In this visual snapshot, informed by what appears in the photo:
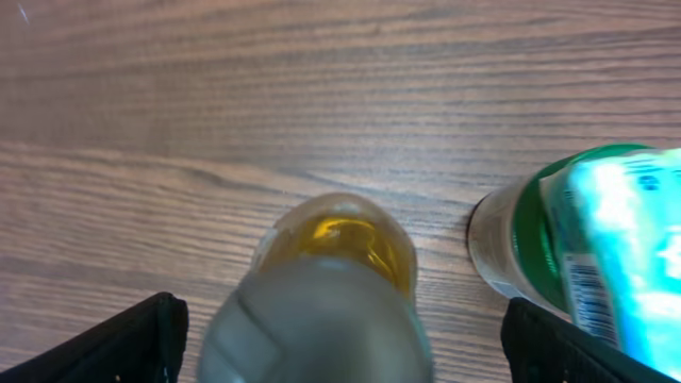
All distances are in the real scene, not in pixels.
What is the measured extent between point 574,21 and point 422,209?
16.1 cm

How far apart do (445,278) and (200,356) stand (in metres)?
0.145

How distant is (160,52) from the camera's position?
23.4 centimetres

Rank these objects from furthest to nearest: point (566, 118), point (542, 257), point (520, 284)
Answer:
point (566, 118), point (520, 284), point (542, 257)

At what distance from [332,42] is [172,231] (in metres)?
0.158

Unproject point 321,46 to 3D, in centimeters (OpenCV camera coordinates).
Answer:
(-1.3, -9.7, 22.9)

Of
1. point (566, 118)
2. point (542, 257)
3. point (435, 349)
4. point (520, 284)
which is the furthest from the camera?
point (566, 118)

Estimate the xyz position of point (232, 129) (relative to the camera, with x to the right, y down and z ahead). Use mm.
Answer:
(-70, -40, 221)

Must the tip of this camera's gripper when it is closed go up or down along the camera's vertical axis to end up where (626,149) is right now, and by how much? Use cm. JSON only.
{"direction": "up", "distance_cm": 4.7}

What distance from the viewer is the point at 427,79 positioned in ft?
0.725

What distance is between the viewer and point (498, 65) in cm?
22.1

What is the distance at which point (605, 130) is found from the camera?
21.0 centimetres

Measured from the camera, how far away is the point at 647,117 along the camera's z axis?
0.210 metres

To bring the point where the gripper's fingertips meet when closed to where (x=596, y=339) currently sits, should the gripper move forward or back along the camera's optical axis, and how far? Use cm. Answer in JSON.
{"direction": "back", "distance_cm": 2.6}

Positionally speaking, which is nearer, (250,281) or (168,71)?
(250,281)

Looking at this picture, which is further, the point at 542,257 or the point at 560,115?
the point at 560,115

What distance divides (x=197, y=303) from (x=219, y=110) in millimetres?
121

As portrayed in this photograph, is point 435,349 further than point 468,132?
No

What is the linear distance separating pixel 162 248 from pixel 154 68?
4.76 inches

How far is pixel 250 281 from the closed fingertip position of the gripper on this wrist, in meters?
0.116

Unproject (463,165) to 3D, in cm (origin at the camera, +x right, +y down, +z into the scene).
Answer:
(7.4, -1.6, 21.0)

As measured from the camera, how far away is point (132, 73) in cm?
23.1

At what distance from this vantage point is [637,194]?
9.4cm

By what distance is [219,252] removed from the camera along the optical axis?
8.15 inches

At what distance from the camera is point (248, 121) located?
221mm

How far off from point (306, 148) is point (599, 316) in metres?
0.165

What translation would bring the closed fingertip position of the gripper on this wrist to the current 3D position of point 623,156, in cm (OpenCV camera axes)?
(8.2, -4.4, 0.4)
